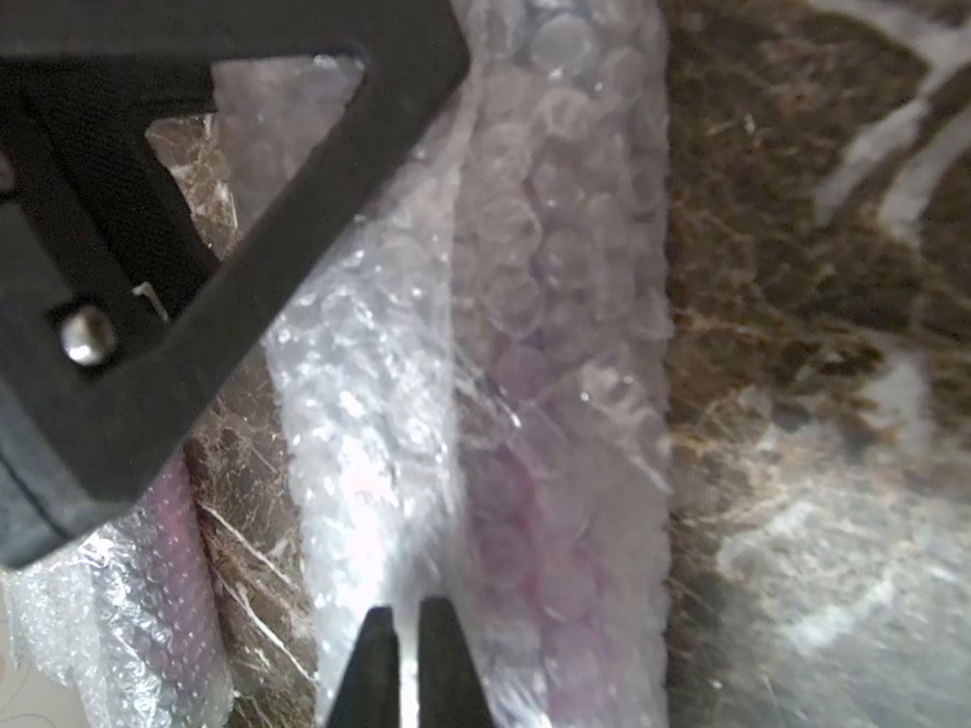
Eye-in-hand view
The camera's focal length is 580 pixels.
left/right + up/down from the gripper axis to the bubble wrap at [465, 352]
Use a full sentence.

It's 8 millimeters to the right and 44 millimeters up in the gripper's frame.

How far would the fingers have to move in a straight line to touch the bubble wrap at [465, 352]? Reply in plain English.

Straight-line range from the fingertips to the bubble wrap at [465, 352]: 46 millimeters.

